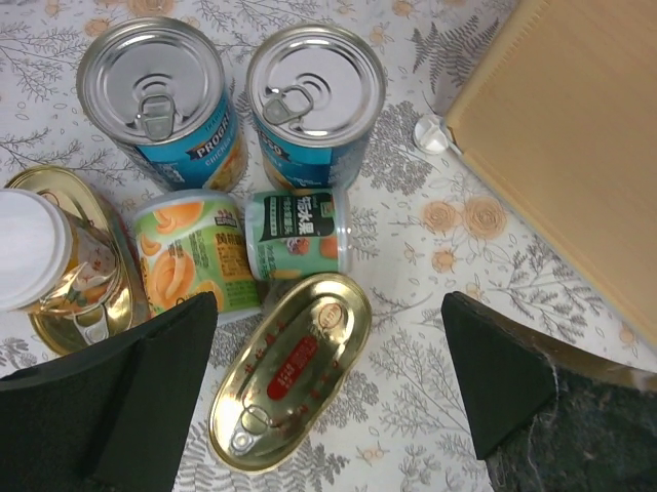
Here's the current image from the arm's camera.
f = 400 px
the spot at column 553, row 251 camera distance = 0.346 m
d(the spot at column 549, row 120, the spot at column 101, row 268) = 0.298 m
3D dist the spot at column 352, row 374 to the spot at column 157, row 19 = 0.279 m
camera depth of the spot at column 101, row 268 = 0.252 m
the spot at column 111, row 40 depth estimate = 0.239 m
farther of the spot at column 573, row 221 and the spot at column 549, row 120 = The spot at column 573, row 221
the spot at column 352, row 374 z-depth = 0.317 m
